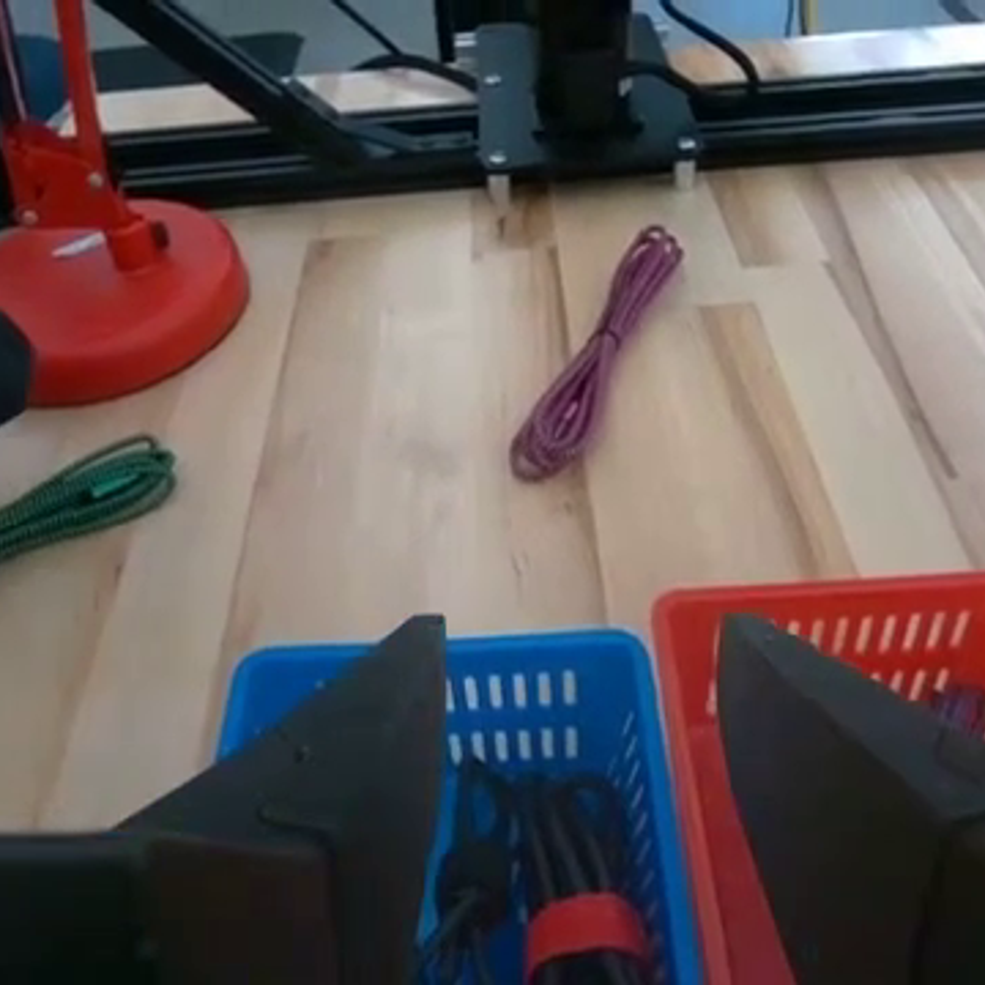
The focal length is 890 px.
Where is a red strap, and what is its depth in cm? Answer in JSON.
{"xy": [586, 920], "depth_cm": 20.1}
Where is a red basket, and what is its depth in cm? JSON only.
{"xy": [983, 630], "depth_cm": 25.8}
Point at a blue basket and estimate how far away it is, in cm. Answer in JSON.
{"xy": [551, 696], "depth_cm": 25.5}
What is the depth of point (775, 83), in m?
0.554
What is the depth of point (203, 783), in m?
0.064
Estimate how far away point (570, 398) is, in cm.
37.9
